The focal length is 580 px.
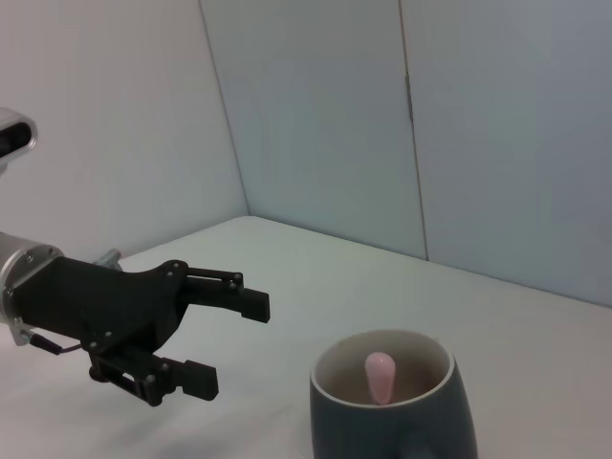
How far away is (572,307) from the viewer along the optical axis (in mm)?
522

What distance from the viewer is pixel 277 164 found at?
849mm

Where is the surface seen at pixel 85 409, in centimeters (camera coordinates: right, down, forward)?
(-19.2, 15.1, 49.4)

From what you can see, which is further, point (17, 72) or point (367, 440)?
point (17, 72)

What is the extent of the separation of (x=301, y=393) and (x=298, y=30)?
445 mm

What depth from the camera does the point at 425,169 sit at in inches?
24.35

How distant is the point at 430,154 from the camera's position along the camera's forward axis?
1.983ft

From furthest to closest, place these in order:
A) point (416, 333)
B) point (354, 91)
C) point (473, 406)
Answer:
point (354, 91)
point (473, 406)
point (416, 333)

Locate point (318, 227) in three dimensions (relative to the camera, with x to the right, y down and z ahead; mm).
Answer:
(9, -5, 821)

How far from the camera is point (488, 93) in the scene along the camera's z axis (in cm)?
52.5

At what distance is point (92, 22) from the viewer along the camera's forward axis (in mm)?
784

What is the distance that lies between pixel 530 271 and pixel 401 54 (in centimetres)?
24.9

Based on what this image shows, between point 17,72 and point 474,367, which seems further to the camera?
point 17,72

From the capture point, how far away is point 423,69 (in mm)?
575

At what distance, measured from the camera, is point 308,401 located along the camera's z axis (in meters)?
0.453

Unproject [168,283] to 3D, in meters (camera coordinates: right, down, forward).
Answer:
(-0.091, 0.033, 0.367)

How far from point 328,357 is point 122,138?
1.991ft

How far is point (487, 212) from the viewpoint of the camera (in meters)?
0.574

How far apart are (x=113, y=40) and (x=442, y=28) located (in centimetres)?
48.0

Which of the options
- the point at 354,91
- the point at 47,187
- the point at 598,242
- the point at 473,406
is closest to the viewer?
the point at 473,406

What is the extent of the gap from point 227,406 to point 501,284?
0.976ft

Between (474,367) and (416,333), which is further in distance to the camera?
(474,367)

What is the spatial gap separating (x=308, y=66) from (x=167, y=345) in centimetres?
37.1
